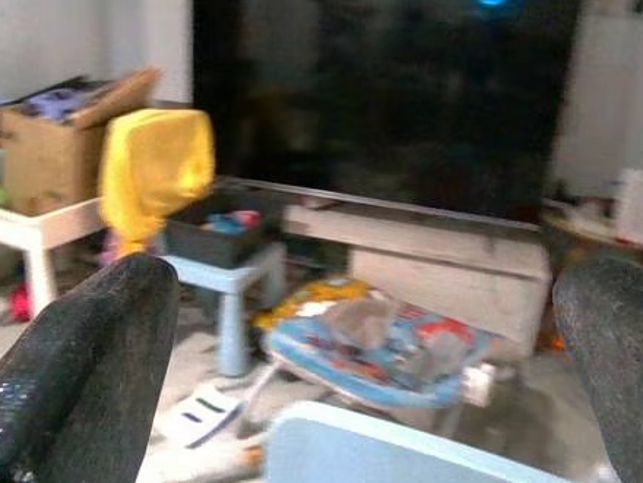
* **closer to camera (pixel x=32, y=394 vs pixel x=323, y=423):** pixel x=32, y=394
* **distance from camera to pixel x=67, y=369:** 65 millimetres
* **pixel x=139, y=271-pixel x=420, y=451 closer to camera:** pixel x=139, y=271
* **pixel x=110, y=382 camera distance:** 71 millimetres
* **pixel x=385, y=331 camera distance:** 1461 millimetres
